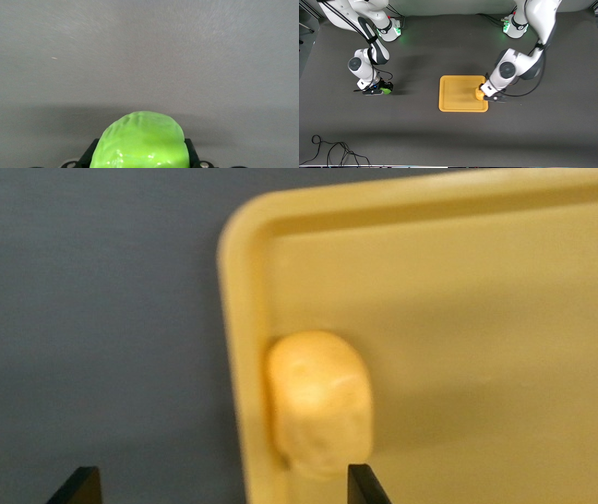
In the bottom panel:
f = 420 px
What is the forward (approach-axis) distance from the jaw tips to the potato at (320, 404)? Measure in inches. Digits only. 3
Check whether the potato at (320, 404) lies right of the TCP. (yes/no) yes
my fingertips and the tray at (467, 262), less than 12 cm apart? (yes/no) no
